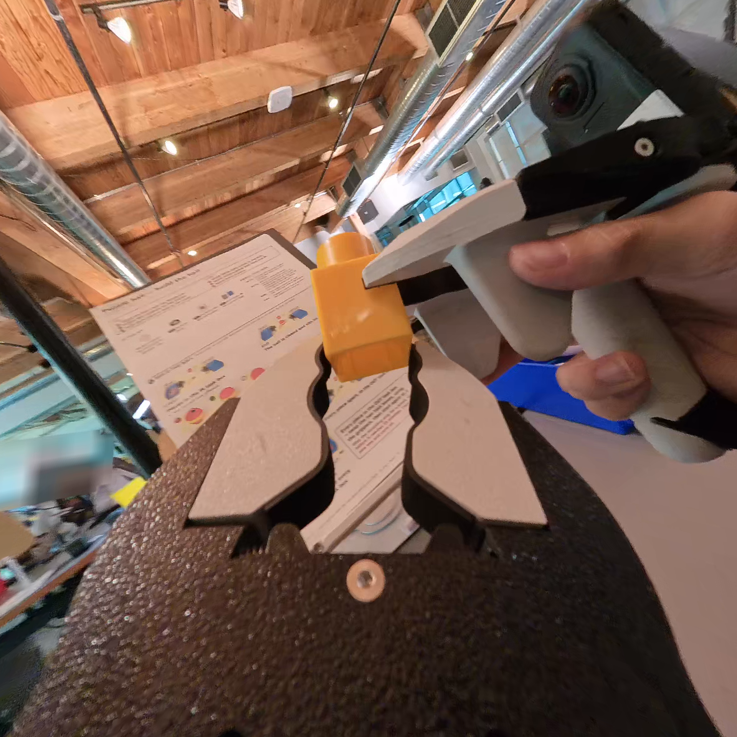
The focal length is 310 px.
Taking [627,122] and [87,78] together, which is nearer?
[627,122]

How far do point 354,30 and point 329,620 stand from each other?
490.8cm

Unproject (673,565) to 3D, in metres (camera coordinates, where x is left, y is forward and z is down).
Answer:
(-0.228, 0.231, 0.148)

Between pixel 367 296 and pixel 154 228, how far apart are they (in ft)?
18.932

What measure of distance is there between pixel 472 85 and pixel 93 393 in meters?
6.722

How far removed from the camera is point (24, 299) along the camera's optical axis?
570mm

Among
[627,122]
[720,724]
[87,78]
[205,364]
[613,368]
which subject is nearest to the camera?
[613,368]

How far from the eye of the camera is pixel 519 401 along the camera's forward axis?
1.618 ft

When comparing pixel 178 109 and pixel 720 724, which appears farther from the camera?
pixel 178 109

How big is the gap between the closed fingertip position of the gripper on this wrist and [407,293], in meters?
0.033

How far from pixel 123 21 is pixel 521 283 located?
3.348m

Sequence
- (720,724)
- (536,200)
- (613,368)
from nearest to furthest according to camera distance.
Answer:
(536,200) → (613,368) → (720,724)

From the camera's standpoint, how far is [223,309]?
0.443m

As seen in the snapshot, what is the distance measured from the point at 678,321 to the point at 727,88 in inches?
34.79

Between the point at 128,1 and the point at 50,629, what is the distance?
4.326 metres

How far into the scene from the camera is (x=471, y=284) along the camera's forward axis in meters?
0.104

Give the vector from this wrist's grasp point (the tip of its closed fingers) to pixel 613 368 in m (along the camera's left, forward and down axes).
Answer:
(-0.095, -0.024, 0.011)

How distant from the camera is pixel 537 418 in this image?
1.523ft

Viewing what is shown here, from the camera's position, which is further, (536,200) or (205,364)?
(205,364)

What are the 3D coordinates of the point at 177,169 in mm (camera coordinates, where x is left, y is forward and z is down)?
(2293, 3721, -2390)

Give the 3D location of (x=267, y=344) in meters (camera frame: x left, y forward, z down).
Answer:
(0.136, 0.417, -0.033)

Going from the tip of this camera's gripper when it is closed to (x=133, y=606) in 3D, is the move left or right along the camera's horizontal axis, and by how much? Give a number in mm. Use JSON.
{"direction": "left", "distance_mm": 37}

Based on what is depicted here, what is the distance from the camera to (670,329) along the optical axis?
0.419 feet

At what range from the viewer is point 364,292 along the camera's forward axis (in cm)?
11.5

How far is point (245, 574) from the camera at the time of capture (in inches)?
1.95

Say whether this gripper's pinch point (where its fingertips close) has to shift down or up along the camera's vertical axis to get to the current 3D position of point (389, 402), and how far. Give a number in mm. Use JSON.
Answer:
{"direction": "down", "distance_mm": 54}

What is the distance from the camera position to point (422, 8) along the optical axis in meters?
3.593
